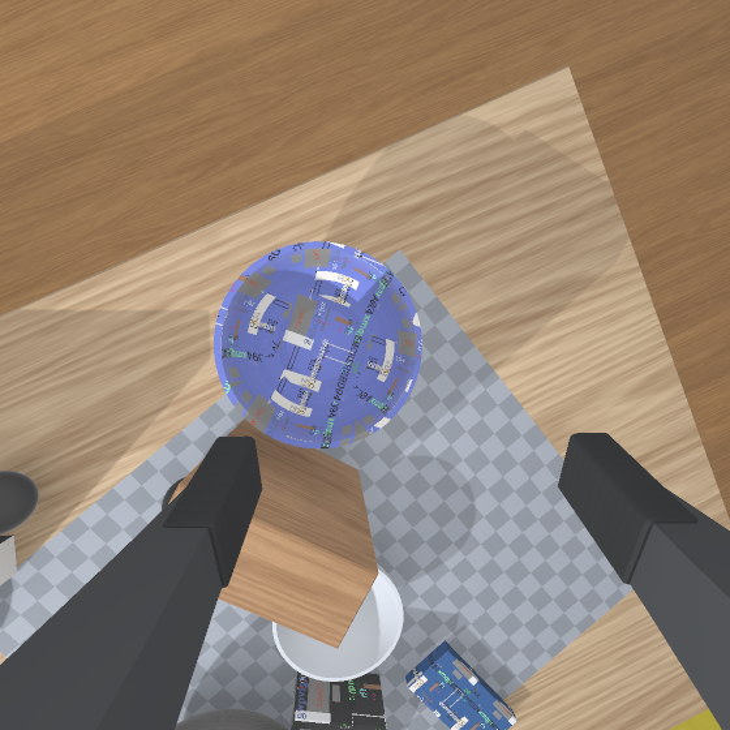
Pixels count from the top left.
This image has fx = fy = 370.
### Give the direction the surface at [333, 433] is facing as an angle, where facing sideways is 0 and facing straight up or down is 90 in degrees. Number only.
10

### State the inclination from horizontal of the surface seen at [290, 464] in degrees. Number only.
90

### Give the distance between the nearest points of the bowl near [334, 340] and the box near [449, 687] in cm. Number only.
21.6

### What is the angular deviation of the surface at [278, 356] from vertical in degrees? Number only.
46

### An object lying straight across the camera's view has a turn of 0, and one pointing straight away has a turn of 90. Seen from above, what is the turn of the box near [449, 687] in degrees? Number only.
48

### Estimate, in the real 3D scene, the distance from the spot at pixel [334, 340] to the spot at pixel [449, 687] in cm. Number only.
30.4

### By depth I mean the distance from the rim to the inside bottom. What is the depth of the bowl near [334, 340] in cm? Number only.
5.9

